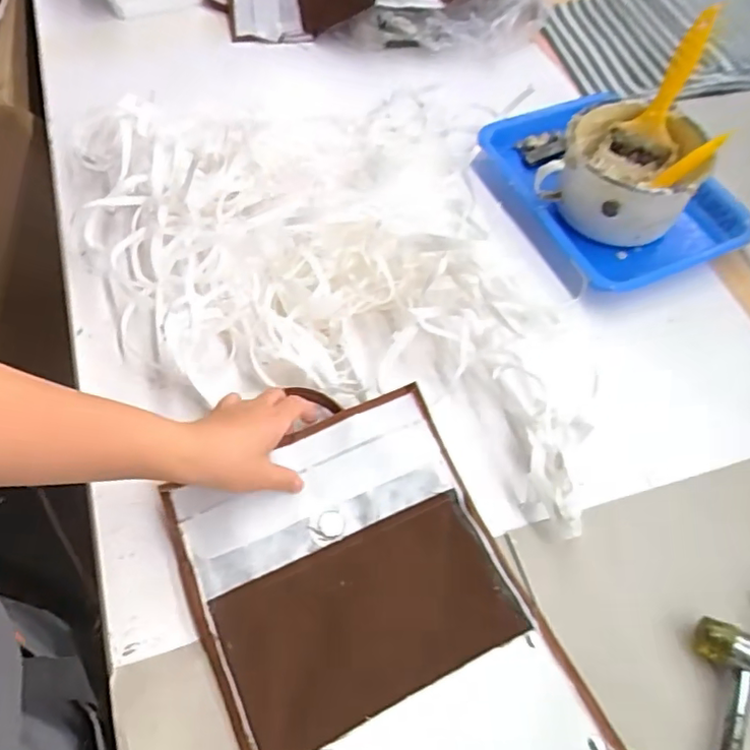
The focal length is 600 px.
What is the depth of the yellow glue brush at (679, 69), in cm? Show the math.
Edge pixels: (721, 7), (613, 151)
Physical span parallel to the image plane ≈ 18.6 cm
Span in pixels = sqrt((721 - 613)^2 + (151 - 7)^2) = 180 px
Distance = focal length * physical span / span in pixels = 600 * 18.6 / 180 = 62.0 cm
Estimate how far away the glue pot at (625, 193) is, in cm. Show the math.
Edge pixels: (674, 110), (586, 238)
Physical span parallel to the image plane ≈ 16.6 cm
Span in pixels = sqrt((674 - 586)^2 + (238 - 110)^2) = 155 px
Distance = focal length * physical span / span in pixels = 600 * 16.6 / 155 = 64.3 cm
